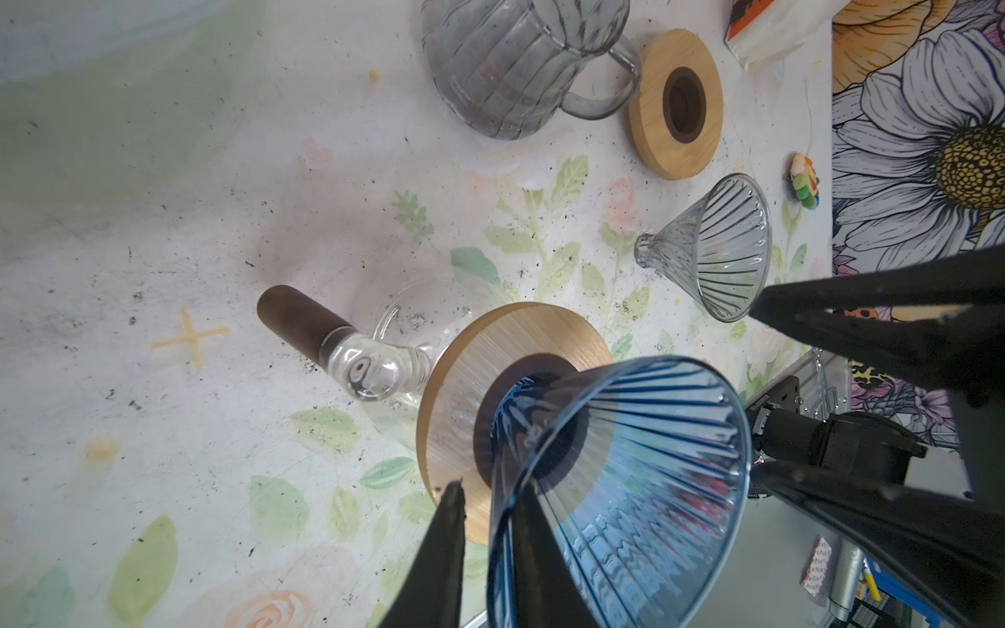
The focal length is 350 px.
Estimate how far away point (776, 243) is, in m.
0.472
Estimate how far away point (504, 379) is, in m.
0.141
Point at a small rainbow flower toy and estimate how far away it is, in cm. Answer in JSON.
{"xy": [804, 173], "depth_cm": 45.0}
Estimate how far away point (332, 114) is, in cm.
21.4
